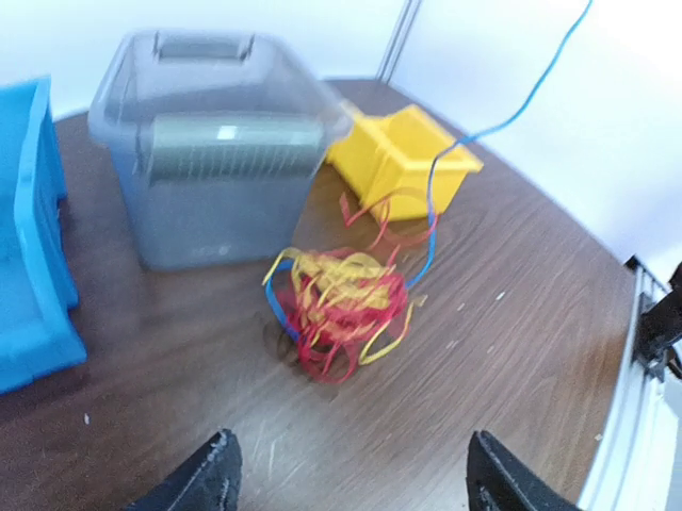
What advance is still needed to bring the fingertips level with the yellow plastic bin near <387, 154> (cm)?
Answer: 28.4 cm
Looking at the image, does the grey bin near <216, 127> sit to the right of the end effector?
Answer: No
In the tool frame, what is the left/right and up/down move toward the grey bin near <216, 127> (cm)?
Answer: 6.9 cm to the left, then 8.4 cm up
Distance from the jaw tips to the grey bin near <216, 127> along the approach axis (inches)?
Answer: 4.4 in
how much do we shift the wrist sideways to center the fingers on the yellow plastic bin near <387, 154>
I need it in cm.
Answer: 3.2 cm to the right
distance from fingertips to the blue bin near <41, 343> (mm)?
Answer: 173 mm
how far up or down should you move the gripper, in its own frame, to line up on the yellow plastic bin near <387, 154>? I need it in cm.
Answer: 4.8 cm up
